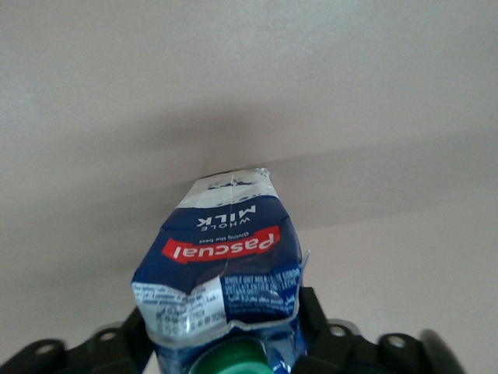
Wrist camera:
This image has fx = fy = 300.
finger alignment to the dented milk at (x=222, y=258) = left: 3mm, up: 28mm
